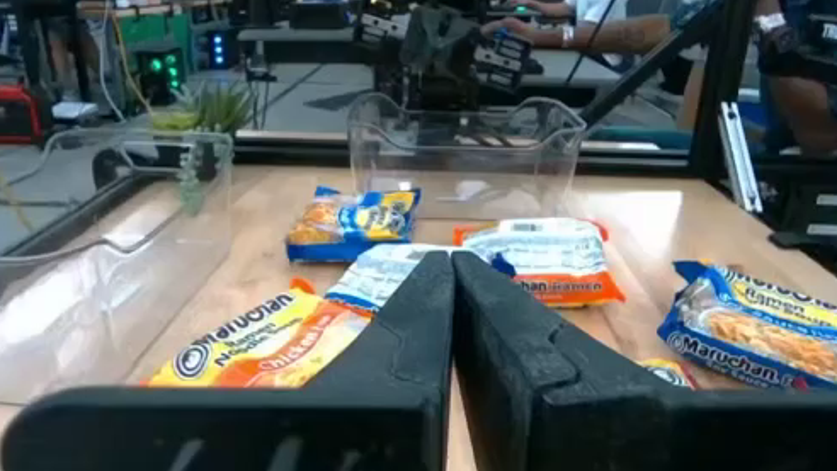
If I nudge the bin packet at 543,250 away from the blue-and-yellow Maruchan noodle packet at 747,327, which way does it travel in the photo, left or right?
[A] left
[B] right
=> [A] left
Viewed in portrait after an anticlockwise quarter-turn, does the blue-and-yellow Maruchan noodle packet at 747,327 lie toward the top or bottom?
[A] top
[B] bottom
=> [A] top
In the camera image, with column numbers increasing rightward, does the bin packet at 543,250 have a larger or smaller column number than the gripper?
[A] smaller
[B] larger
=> [B] larger
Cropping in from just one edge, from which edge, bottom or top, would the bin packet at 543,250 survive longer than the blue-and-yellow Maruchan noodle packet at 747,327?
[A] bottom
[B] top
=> [A] bottom
